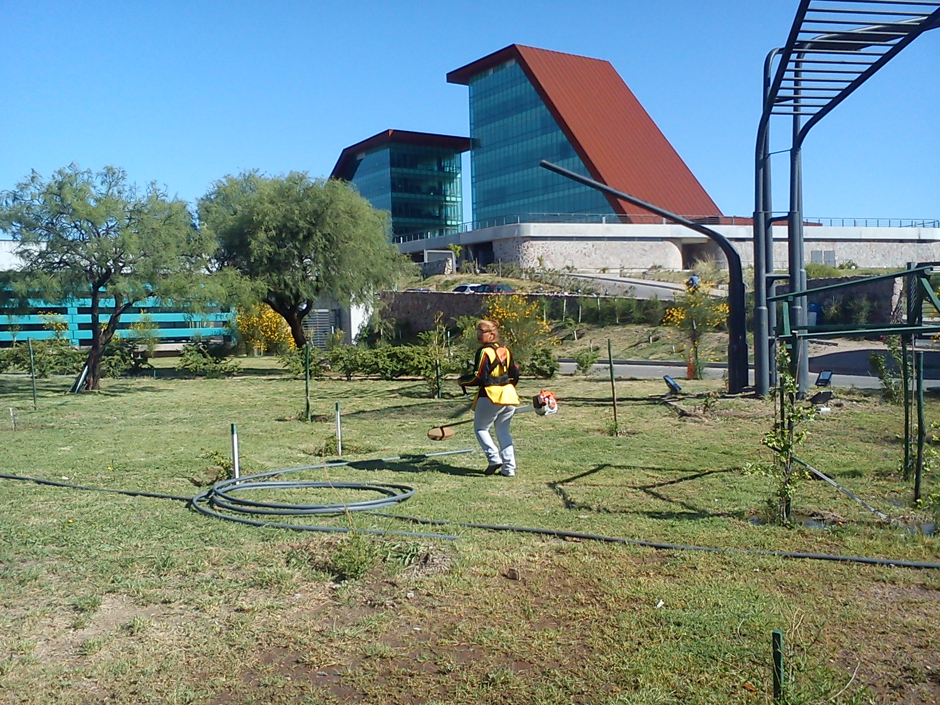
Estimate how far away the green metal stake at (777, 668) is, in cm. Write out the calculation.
Edge pixels: (777, 630), (779, 699)
Actual size ≈ 26.1 cm
Size in pixels = sqrt((779 - 777)^2 + (699 - 630)^2) = 69 px
Focal length ≈ 900 px
Depth = focal length * actual size / size in pixels = 900 * 26.1 / 69 = 340.4 cm
